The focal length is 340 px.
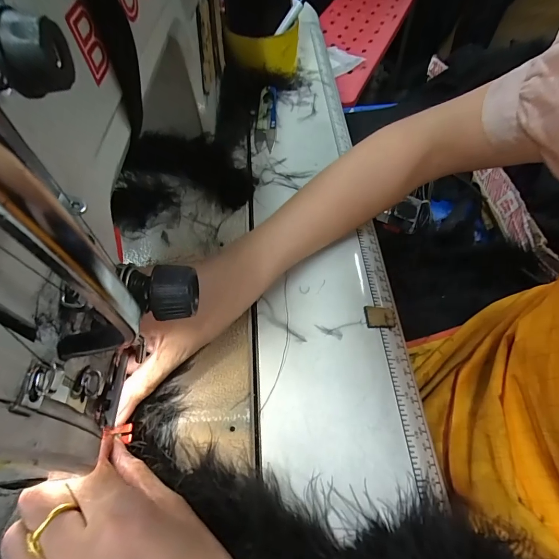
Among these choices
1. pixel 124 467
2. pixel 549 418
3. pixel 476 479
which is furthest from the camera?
pixel 476 479

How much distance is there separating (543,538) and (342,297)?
246 millimetres

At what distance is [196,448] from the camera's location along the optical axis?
215 mm

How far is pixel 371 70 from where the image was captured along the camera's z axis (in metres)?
0.972

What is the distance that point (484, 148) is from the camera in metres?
0.251

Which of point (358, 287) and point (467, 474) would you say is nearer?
point (358, 287)

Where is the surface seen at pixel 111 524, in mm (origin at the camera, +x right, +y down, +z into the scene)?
(-66, 96, 134)

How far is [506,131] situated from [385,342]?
167 mm

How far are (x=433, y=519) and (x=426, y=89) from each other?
89.2 centimetres

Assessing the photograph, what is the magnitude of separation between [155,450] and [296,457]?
0.285 ft

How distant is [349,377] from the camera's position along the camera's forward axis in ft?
0.777

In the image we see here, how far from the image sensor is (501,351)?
341mm

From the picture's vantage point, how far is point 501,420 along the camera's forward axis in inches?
12.13

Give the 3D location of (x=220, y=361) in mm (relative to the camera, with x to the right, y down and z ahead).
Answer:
(-42, 59, 245)

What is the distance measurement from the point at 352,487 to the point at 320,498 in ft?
0.065

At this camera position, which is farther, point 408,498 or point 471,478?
point 471,478

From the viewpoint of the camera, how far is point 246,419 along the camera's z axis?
22.6 cm

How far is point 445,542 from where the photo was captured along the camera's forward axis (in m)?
0.180

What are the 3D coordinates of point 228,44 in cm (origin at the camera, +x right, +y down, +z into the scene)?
(-5.6, -25.6, 37.2)

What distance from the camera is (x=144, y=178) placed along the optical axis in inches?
13.14

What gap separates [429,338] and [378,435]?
9.70 inches

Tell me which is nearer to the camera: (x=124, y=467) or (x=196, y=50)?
(x=124, y=467)

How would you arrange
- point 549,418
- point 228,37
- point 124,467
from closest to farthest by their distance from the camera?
point 124,467 < point 549,418 < point 228,37
